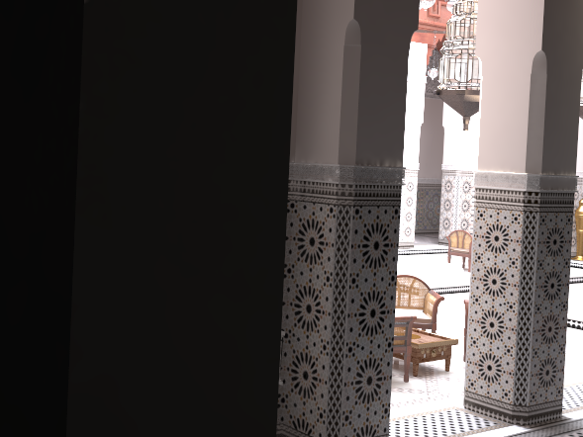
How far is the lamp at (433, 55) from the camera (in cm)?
660.7
